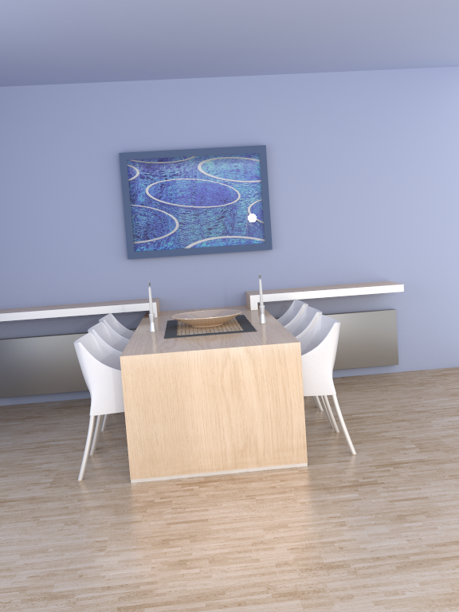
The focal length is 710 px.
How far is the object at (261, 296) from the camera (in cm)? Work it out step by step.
Edges: (259, 274), (262, 323)
Real span ≈ 34.5 cm
Span in the image = √((262 - 259)² + (323 - 274)²) = 49 px
Distance from the camera = focal length · real span / span in the image = 710 · 34.5 / 49 = 499.9 cm
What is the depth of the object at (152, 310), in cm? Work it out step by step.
Edges: (150, 282), (152, 332)
Real span ≈ 33.8 cm
Span in the image = √((152 - 150)² + (332 - 282)²) = 50 px
Distance from the camera = focal length · real span / span in the image = 710 · 33.8 / 50 = 480.0 cm
